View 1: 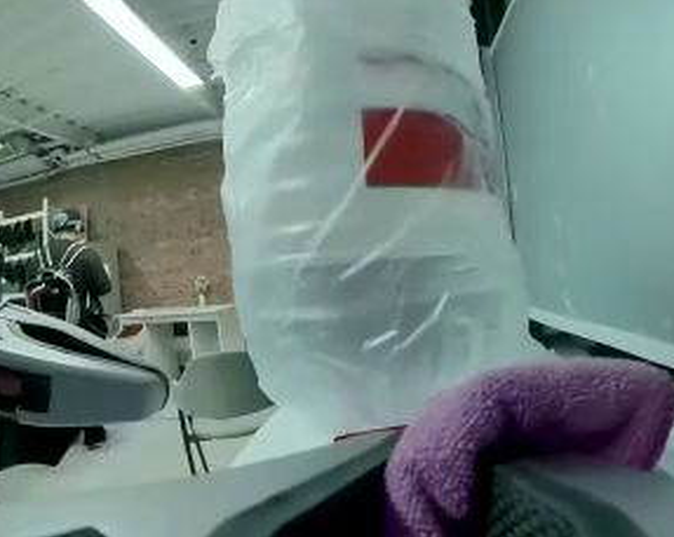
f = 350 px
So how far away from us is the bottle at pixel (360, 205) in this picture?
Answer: Close to 8.8 in.
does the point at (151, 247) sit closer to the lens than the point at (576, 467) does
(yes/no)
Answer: No
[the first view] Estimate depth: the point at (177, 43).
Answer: 98.4 in.
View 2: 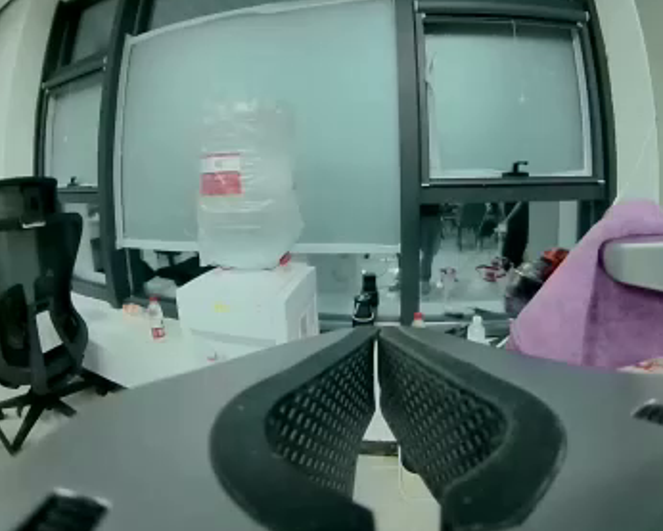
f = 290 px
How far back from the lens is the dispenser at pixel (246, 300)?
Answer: Maybe 26.3 in.
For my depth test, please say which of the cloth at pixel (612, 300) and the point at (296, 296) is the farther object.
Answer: It would be the point at (296, 296).
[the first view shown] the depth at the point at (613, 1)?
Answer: 19.2 in from the camera.
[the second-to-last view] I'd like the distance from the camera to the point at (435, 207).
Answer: It's roughly 8.7 in from the lens.
